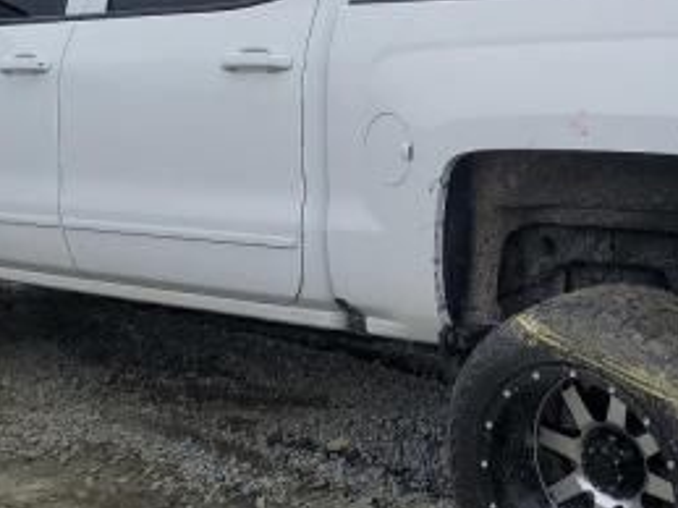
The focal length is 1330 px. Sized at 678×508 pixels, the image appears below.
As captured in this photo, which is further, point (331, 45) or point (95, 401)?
point (95, 401)

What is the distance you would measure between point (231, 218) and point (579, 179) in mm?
1078

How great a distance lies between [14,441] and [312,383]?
1086mm

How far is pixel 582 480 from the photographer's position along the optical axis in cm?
310

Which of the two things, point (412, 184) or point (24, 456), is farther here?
point (24, 456)

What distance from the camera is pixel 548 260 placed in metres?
3.46

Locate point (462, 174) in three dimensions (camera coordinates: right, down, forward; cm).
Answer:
(31, -20, 335)

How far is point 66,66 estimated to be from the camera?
4324 millimetres

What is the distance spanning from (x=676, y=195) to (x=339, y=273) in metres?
0.96

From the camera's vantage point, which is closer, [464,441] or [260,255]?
[464,441]

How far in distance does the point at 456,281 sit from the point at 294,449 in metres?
1.21

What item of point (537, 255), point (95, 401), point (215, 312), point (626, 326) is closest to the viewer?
point (626, 326)

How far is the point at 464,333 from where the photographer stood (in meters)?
3.45

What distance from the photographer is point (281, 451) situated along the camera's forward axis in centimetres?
441

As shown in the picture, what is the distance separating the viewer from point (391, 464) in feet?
13.9

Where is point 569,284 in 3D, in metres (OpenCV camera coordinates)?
(0.61, 0.08, 3.46)

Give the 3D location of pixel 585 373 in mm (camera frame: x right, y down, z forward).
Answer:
(544, 265, 2902)

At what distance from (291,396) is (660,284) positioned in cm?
202

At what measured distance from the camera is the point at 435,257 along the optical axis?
3.35m

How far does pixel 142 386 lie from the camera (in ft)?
17.2

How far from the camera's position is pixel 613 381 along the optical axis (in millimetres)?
2834

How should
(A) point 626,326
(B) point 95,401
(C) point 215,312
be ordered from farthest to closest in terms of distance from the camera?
(B) point 95,401
(C) point 215,312
(A) point 626,326

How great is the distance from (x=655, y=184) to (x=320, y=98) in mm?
945
